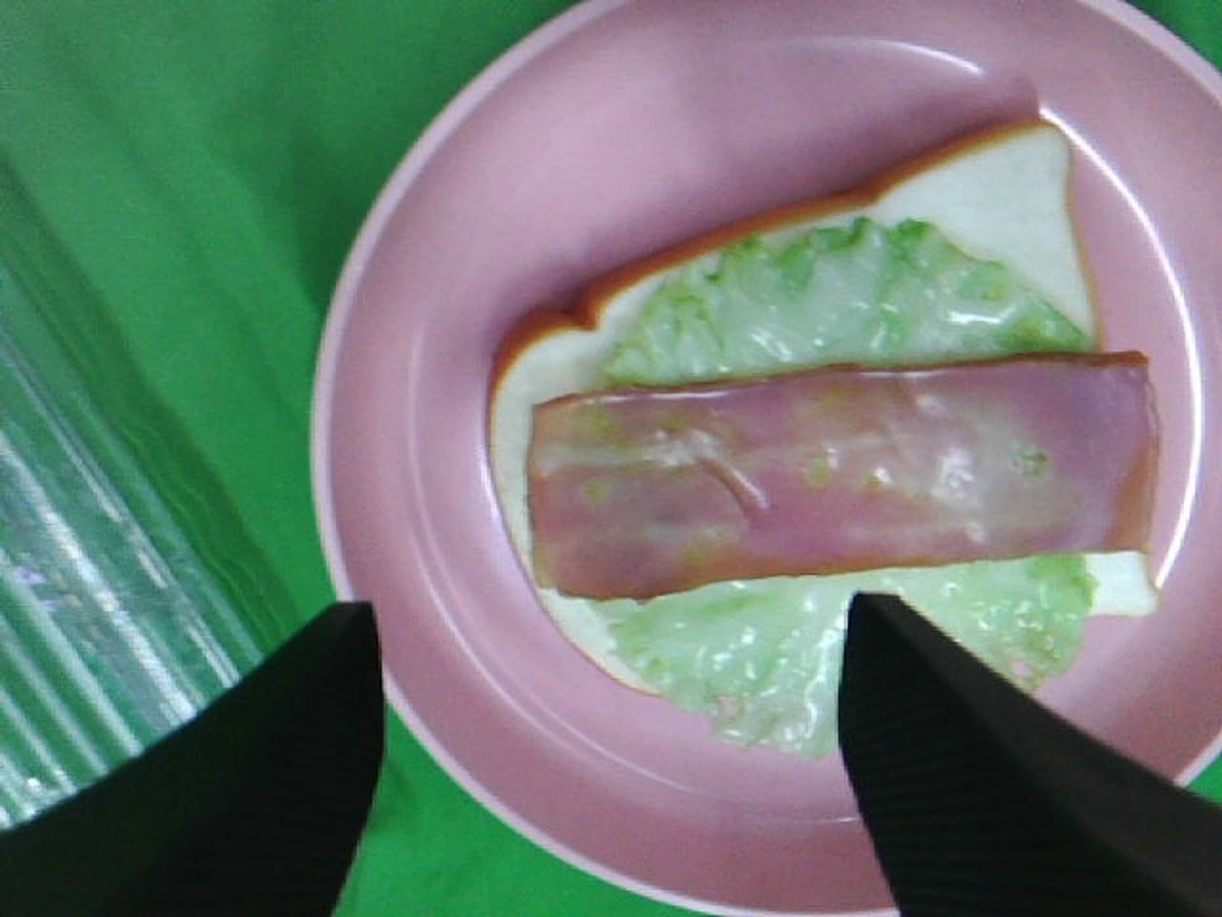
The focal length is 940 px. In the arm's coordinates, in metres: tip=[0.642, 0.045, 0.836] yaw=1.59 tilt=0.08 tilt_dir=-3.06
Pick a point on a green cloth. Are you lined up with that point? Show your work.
Green cloth: at (205, 148)
Spot straight below the gripper: (603, 467)
Error right in the picture ≈ -0.089 m
Error up in the picture ≈ 0.061 m
Picture right, in the arm's axes = (cos(yaw), sin(yaw)) = (cos(1.59), sin(1.59)) = (-0.019, 1.000)
Picture up, in the arm's axes = (-sin(yaw), cos(yaw)) = (-1.000, -0.019)
Move = error right * picture right + error up * picture up = -0.089 * (-0.019, 1.000) + 0.061 * (-1.000, -0.019) = (-0.059, -0.090) m
Target = tip + move = (0.642, 0.045) + (-0.059, -0.090) = (0.583, -0.045) m
Distance to move = sqrt((-0.059)^2 + (-0.090)^2) = 0.108 m
Lined up (within 0.02 m)? 0.108 >= 0.02, so no
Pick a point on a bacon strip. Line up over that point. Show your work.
Bacon strip: at (837, 469)
Spot straight below the gripper: (603, 467)
Error right in the picture ≈ 0.047 m
Error up in the picture ≈ 0.002 m
Picture right, in the arm's axes = (cos(yaw), sin(yaw)) = (cos(1.59), sin(1.59)) = (-0.019, 1.000)
Picture up, in the arm's axes = (-sin(yaw), cos(yaw)) = (-1.000, -0.019)
Move = error right * picture right + error up * picture up = 0.047 * (-0.019, 1.000) + 0.002 * (-1.000, -0.019) = (-0.003, 0.047) m
Target = tip + move = (0.642, 0.045) + (-0.003, 0.047) = (0.639, 0.092) m
Distance to move = sqrt((-0.003)^2 + 0.047^2) = 0.047 m
Lined up before moving (within 0.02 m)? 0.047 >= 0.02, so no
